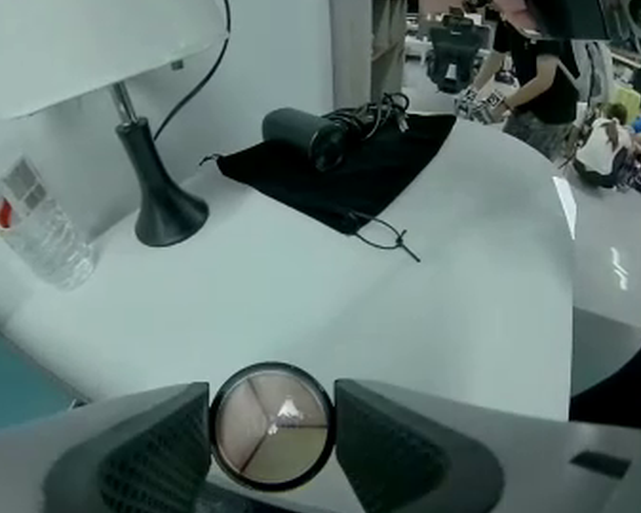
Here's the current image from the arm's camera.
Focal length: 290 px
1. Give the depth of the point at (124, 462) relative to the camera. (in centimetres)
approx. 4.5 cm
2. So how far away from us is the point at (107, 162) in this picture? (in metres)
approx. 0.306 m
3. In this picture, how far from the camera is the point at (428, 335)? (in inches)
approx. 9.5 in
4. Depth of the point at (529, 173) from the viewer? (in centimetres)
approx. 41.4 cm
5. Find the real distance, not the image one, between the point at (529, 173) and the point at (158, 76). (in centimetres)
approx. 59.2 cm
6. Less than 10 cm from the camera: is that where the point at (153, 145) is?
nope
